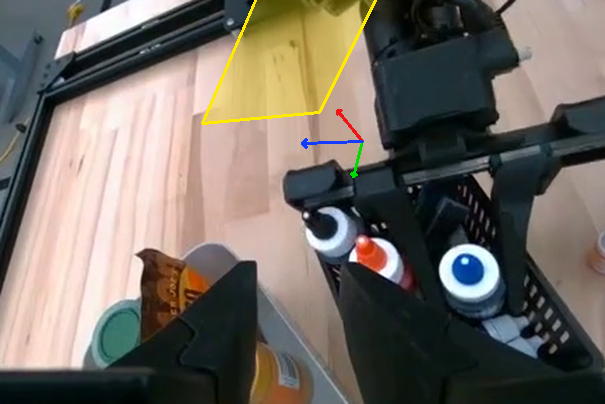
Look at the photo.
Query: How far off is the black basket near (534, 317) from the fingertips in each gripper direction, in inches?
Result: right: 5.4, down: 3.3, forward: 4.3
